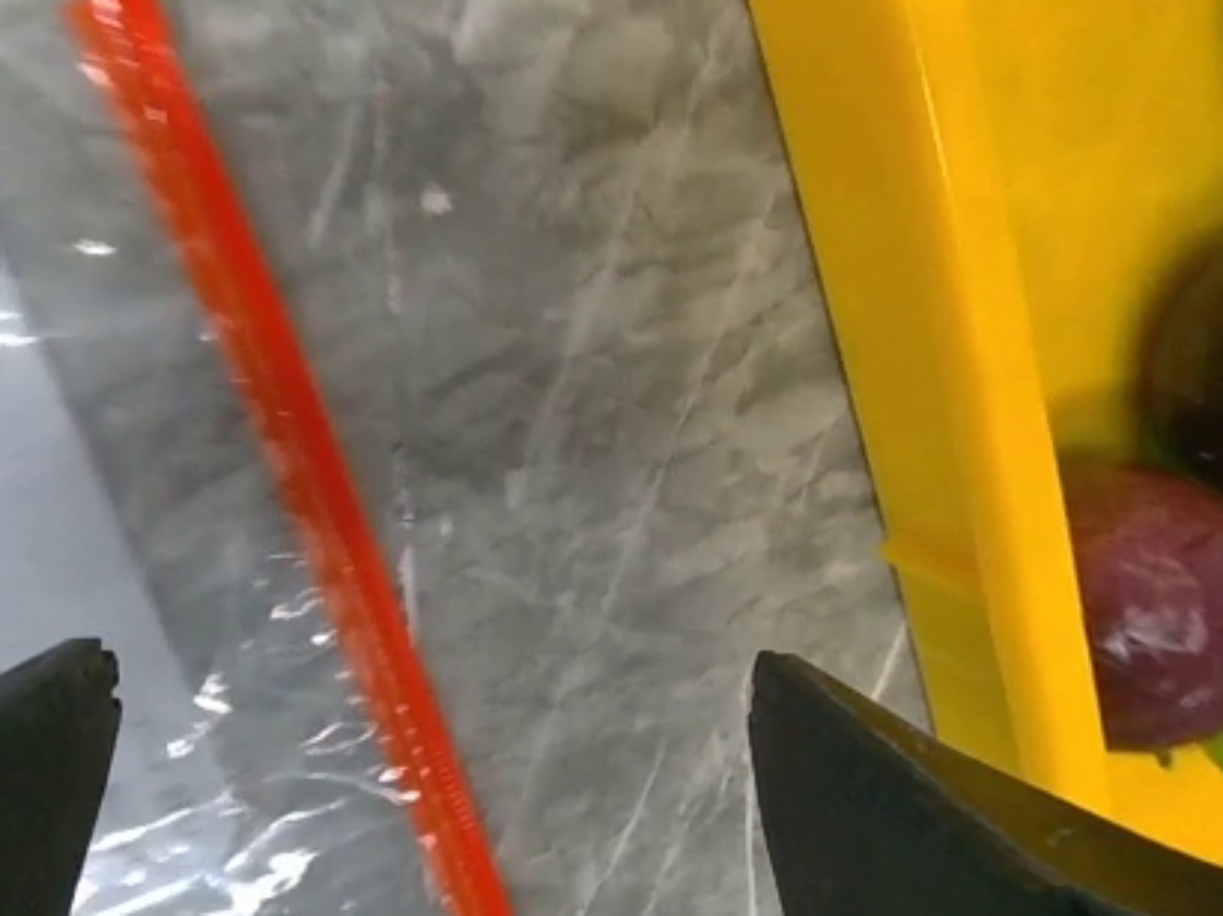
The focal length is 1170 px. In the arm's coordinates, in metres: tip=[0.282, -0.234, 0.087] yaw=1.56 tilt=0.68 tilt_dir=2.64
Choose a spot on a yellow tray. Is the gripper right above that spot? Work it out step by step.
Yellow tray: at (1006, 4)
Going straight down, the gripper lands at: (302, 521)
Offset right in the image ≈ 0.141 m
Offset up in the image ≈ 0.096 m
Image right, in the arm's axes = (cos(yaw), sin(yaw)) = (cos(1.56), sin(1.56)) = (0.011, 1.000)
Image up, in the arm's axes = (-sin(yaw), cos(yaw)) = (-1.000, 0.011)
Move = offset right * image right + offset up * image up = 0.141 * (0.011, 1.000) + 0.096 * (-1.000, 0.011) = (-0.094, 0.142) m
New position = tip + move = (0.282, -0.234) + (-0.094, 0.142) = (0.188, -0.092) m
Length of the move = sqrt((-0.094)^2 + 0.142^2) = 0.170 m
Lined up (within 0.02 m)? 0.170 >= 0.02, so no
